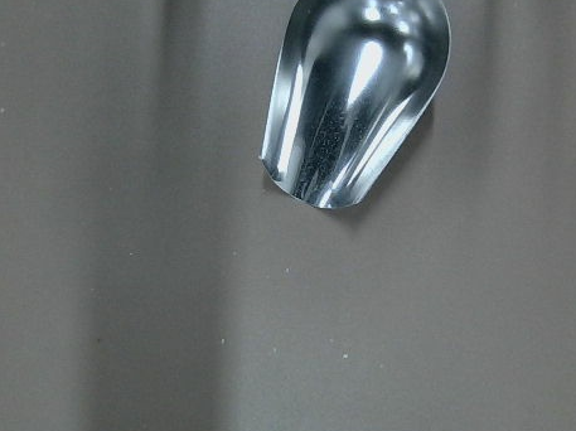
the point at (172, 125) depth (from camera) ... 38.1 centimetres
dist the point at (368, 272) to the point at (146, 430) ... 17.5 centimetres
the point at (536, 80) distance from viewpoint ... 37.1 centimetres
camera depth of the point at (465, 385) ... 36.6 centimetres
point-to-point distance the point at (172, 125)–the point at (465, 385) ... 25.2 centimetres
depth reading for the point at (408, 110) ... 34.9 centimetres
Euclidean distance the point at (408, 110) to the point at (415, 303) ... 12.2 centimetres
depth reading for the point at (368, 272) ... 37.2 centimetres
